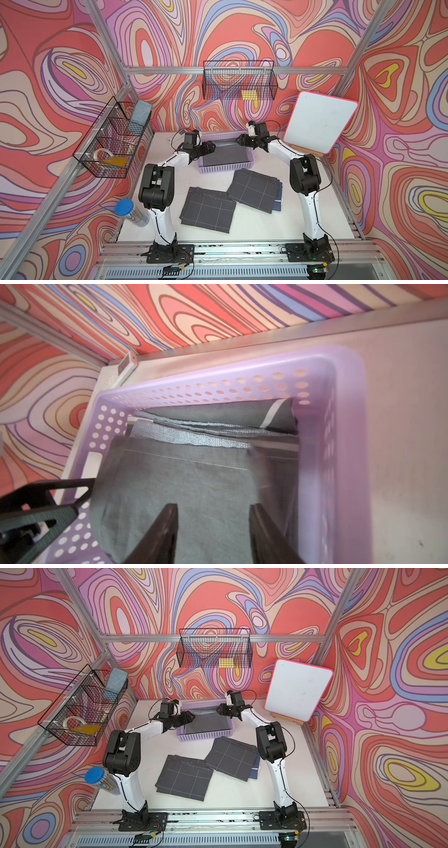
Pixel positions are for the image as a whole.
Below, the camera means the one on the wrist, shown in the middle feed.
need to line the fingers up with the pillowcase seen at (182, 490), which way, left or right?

left

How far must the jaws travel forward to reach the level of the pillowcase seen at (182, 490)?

0.077 meters

